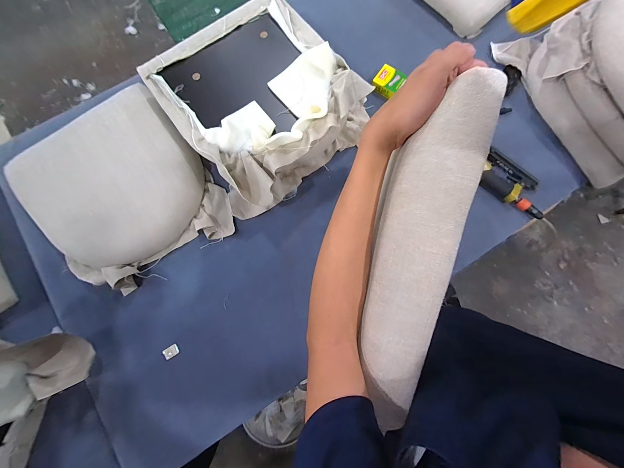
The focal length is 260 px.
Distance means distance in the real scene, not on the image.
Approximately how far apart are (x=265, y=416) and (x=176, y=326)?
2.187 feet

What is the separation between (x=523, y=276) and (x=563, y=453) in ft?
5.245

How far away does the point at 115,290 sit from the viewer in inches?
27.01

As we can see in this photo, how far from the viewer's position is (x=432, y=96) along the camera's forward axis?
25.5cm

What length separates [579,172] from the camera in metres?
0.772

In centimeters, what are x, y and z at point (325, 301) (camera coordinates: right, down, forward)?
(1.5, 7.7, 29.9)

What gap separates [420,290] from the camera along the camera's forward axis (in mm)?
262

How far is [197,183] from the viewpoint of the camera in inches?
29.40

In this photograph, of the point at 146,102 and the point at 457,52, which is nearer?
the point at 457,52

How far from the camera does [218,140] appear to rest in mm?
628

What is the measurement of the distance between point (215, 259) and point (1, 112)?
6.586 ft

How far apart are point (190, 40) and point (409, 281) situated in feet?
2.821

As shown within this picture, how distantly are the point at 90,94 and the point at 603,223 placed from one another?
3.147 m

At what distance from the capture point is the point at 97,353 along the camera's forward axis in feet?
2.164

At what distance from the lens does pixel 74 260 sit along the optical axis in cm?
67.7

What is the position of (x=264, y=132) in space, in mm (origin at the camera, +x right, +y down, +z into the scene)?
(-109, -231, 600)

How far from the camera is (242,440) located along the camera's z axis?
1320 mm

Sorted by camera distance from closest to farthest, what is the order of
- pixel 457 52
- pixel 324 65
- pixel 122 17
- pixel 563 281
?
pixel 457 52 < pixel 324 65 < pixel 563 281 < pixel 122 17

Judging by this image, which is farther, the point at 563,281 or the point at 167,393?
the point at 563,281

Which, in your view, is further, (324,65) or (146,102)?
(146,102)

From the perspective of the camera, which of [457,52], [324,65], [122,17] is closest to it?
[457,52]

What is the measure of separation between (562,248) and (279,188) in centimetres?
163.1

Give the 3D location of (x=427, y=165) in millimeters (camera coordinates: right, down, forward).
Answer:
(114, -68, 260)
